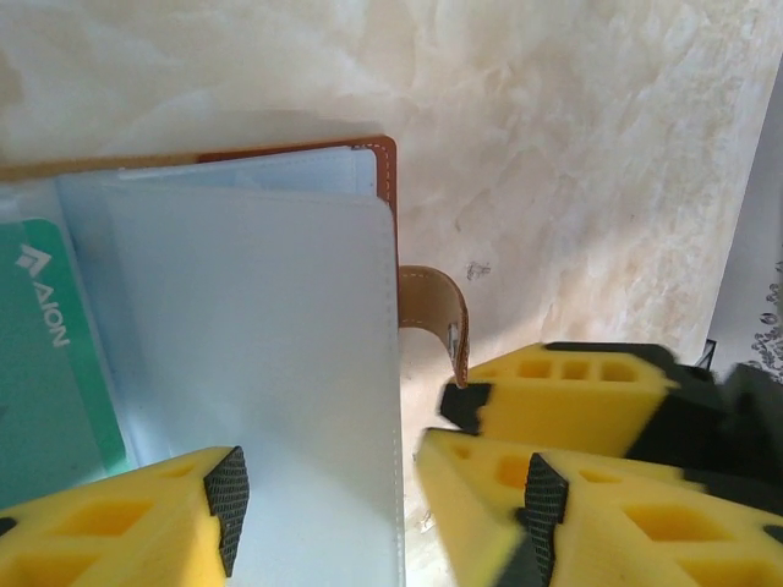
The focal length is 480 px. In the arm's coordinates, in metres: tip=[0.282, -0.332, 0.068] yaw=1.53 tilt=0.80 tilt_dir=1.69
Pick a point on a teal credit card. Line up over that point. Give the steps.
Teal credit card: pixel (43, 367)
Where the gripper would land: (248, 379)
Gap right in the picture: about -0.044 m
Gap up in the picture: about 0.023 m
Picture right, in the arm's axes = (cos(yaw), sin(yaw)) = (cos(1.53), sin(1.53)) = (0.041, 0.999)
Picture up, in the arm's axes = (-sin(yaw), cos(yaw)) = (-0.999, 0.041)
Move = gap right * picture right + gap up * picture up = -0.044 * (0.041, 0.999) + 0.023 * (-0.999, 0.041) = (-0.025, -0.043) m
Goal = tip + move = (0.282, -0.332) + (-0.025, -0.043) = (0.257, -0.375) m
Distance to move = sqrt((-0.025)^2 + (-0.043)^2) = 0.050 m
Lined up already (within 0.02 m)? 0.050 >= 0.02, so no
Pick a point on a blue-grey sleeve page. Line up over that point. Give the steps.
Blue-grey sleeve page: pixel (269, 367)
Where the gripper would land: (248, 379)
Gap right in the picture: about -0.013 m, after correcting for the viewing angle (in raw pixels, the point is right of the landing spot)
Gap up in the picture: about 0.020 m
Picture right, in the arm's axes = (cos(yaw), sin(yaw)) = (cos(1.53), sin(1.53)) = (0.041, 0.999)
Picture up, in the arm's axes = (-sin(yaw), cos(yaw)) = (-0.999, 0.041)
Move = gap right * picture right + gap up * picture up = -0.013 * (0.041, 0.999) + 0.020 * (-0.999, 0.041) = (-0.021, -0.012) m
Goal = tip + move = (0.282, -0.332) + (-0.021, -0.012) = (0.261, -0.344) m
Distance to move = sqrt((-0.021)^2 + (-0.012)^2) = 0.024 m
Lined up already (within 0.02 m)? 0.024 >= 0.02, so no
